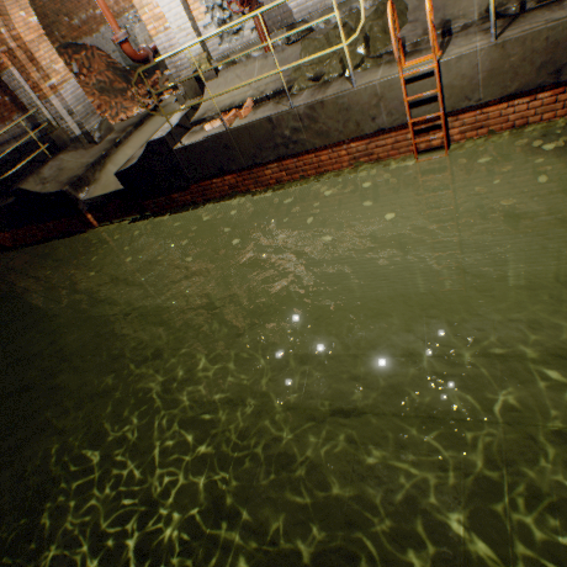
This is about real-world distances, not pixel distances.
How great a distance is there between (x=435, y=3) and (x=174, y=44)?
498 centimetres

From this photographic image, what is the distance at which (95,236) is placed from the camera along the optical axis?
32.7 ft

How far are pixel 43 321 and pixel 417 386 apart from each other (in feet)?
43.2

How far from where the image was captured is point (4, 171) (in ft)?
39.1

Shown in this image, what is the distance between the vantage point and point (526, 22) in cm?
510

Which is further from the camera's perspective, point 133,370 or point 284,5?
point 133,370

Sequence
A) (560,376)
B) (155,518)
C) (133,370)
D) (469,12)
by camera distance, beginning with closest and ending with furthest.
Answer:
(469,12) < (560,376) < (155,518) < (133,370)

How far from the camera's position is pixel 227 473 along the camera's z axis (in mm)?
7920

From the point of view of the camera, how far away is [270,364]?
9365mm

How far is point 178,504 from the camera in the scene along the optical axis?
7.99 metres

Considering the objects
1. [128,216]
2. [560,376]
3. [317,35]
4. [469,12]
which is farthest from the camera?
[128,216]

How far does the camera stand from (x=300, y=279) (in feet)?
29.6

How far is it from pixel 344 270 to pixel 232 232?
8.34 ft

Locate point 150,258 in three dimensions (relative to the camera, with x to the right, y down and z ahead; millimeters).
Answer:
(-3467, -638, 10303)

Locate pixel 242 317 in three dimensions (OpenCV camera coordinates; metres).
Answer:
(-1.09, 0.91, 10.32)

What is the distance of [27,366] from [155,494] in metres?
8.50

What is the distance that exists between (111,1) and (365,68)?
441 inches

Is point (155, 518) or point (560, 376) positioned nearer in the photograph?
point (560, 376)

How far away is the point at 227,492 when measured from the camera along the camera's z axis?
762 centimetres

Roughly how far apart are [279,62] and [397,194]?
3385mm

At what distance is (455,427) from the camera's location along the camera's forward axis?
6921 millimetres

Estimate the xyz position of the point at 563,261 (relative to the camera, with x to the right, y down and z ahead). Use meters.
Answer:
(4.81, -0.35, 6.91)

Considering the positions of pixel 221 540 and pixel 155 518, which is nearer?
pixel 221 540
